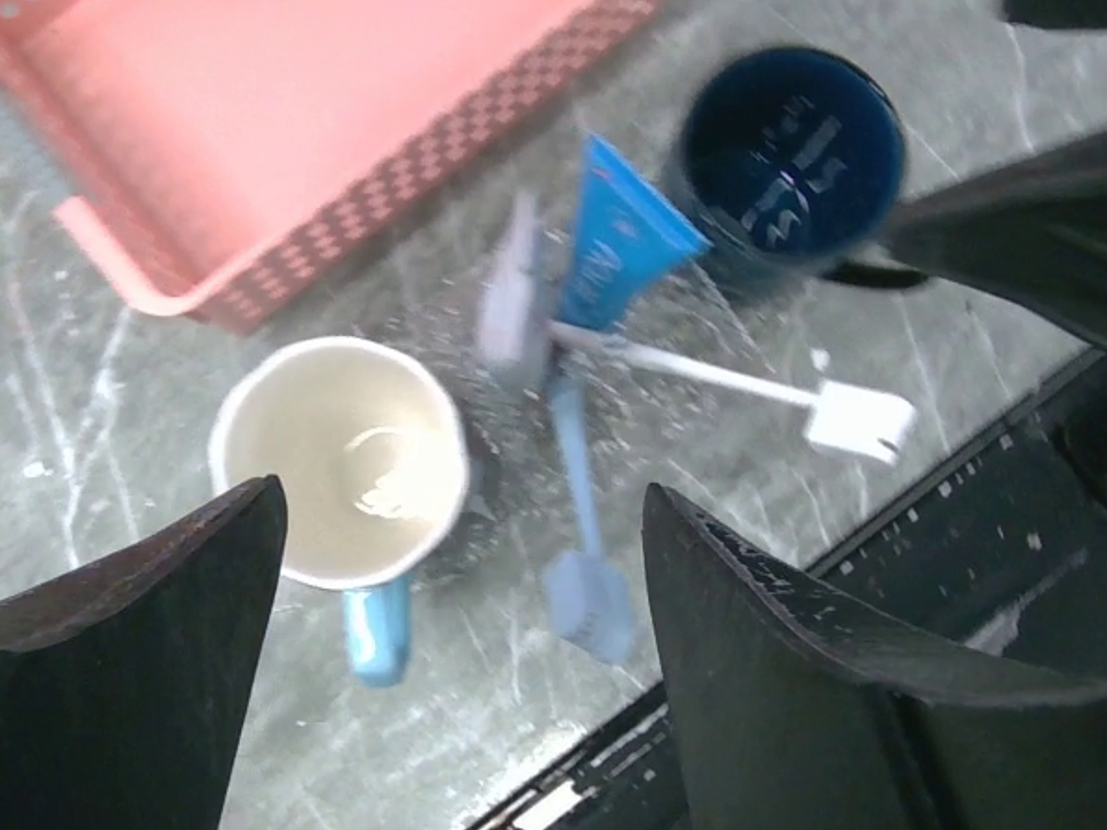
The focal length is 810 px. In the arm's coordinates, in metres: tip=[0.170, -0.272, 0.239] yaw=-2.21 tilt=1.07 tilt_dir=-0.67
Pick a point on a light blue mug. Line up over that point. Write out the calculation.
Light blue mug: at (337, 420)
Where the gripper would land: (459, 531)
Error right in the picture ~ -0.047 m
Error up in the picture ~ 0.040 m
Picture right, in the arm's axes = (cos(yaw), sin(yaw)) = (cos(-2.21), sin(-2.21)) = (-0.597, -0.803)
Picture up, in the arm's axes = (-sin(yaw), cos(yaw)) = (0.803, -0.597)
Move = error right * picture right + error up * picture up = -0.047 * (-0.597, -0.803) + 0.040 * (0.803, -0.597) = (0.060, 0.014) m
Target = tip + move = (0.170, -0.272) + (0.060, 0.014) = (0.230, -0.258) m
Length of the move = sqrt(0.060**2 + 0.014**2) = 0.062 m
Already lined up (within 0.02 m)? 0.062 >= 0.02, so no
